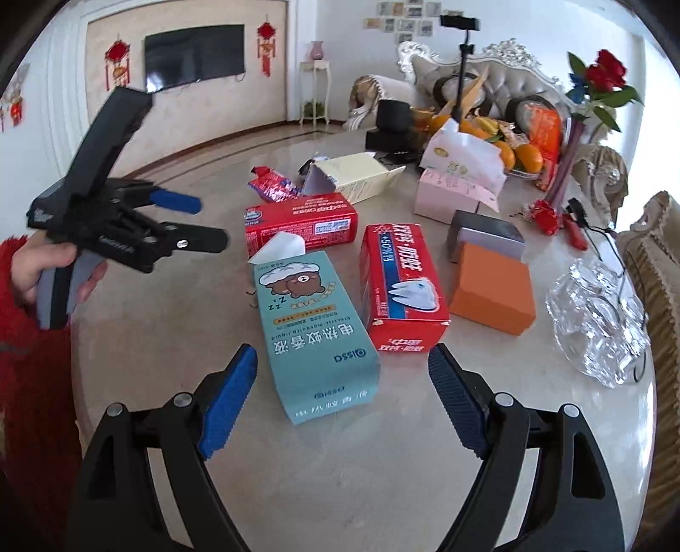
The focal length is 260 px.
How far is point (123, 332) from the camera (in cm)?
16.0
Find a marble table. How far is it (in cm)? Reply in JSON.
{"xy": [179, 348], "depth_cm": 15.5}
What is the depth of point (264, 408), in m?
0.13
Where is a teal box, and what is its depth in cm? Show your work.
Pixel: (310, 327)
Edge pixels: (265, 340), (356, 312)
Span in pixels = sqrt((356 - 265)^2 + (340 - 312)^2) = 95 px
Physical span ≈ 4.7 cm
Distance = focal length * physical span / span in pixels = 260 * 4.7 / 95 = 12.9 cm
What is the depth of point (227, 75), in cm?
215.5
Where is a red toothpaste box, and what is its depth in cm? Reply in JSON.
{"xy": [402, 285], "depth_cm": 16.3}
